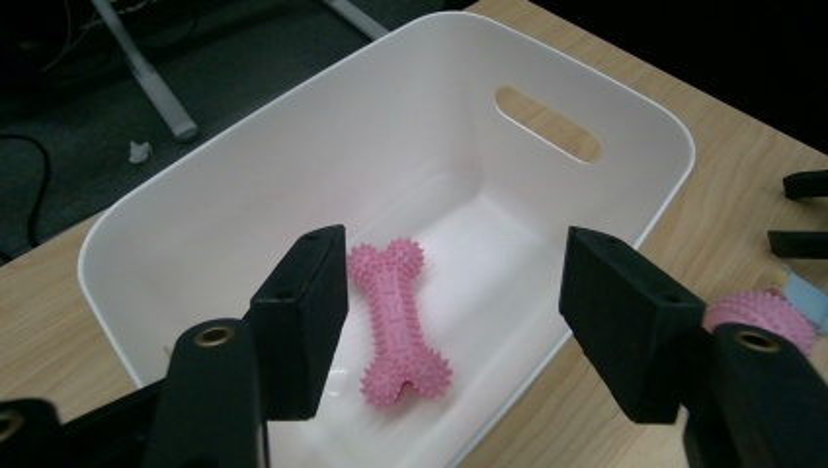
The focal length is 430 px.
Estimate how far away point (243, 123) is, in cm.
21.7
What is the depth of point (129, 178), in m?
1.240
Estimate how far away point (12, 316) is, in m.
0.317
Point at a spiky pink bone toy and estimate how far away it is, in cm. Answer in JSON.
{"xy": [407, 363], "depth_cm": 26.3}
